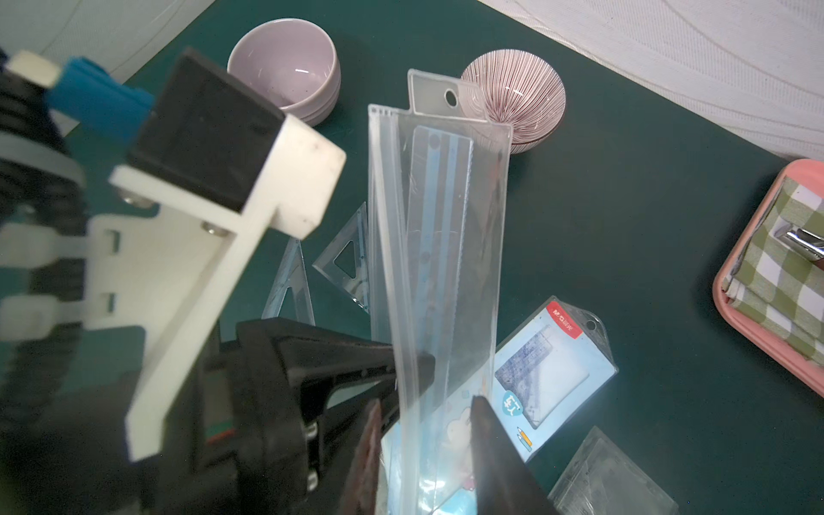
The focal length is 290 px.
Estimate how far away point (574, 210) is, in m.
0.33
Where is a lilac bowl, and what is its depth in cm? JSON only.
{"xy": [284, 56], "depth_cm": 33.5}
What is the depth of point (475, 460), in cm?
9.5
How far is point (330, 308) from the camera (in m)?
0.30
